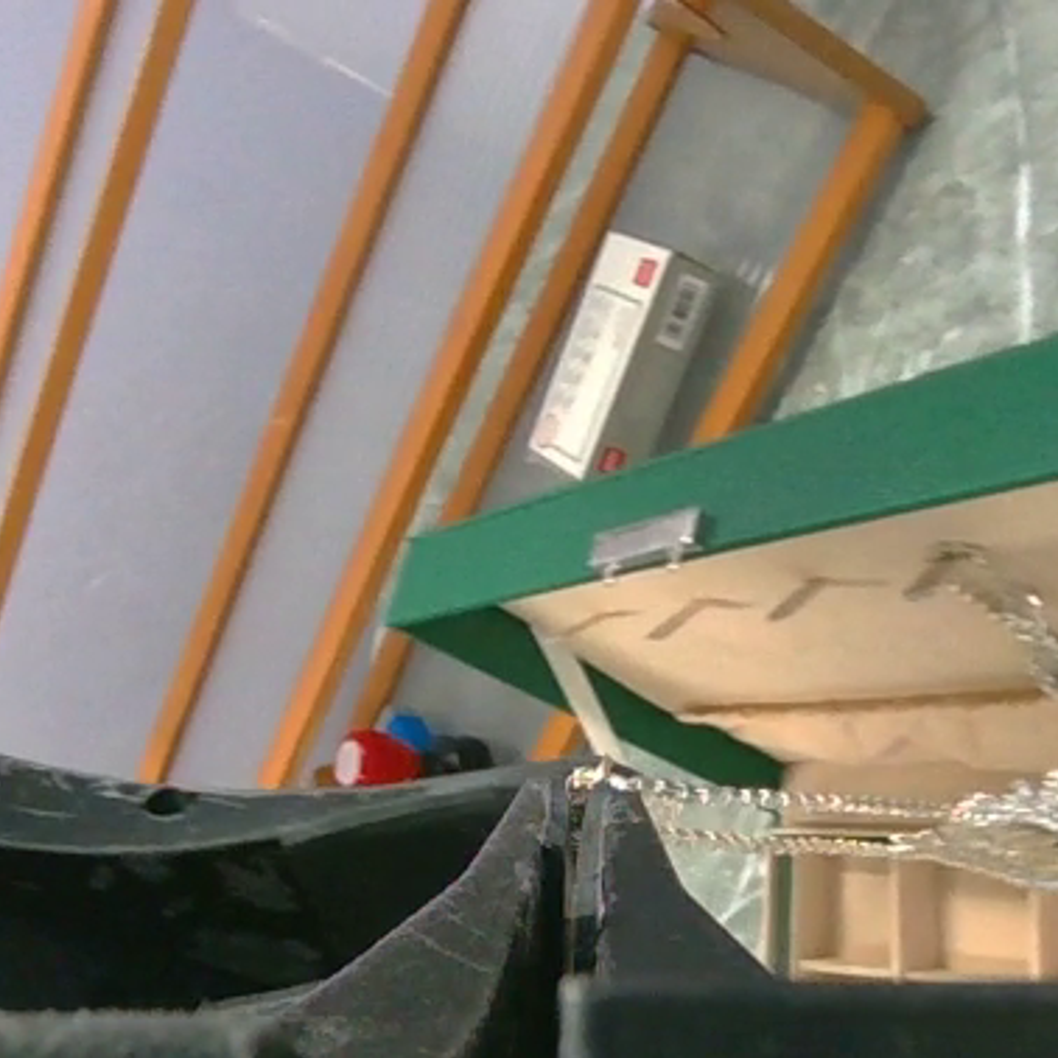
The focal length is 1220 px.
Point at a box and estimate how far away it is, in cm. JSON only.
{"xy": [636, 323], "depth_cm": 55.2}
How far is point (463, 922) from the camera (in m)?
0.098
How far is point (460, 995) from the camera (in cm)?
8.3
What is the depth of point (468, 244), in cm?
48.2
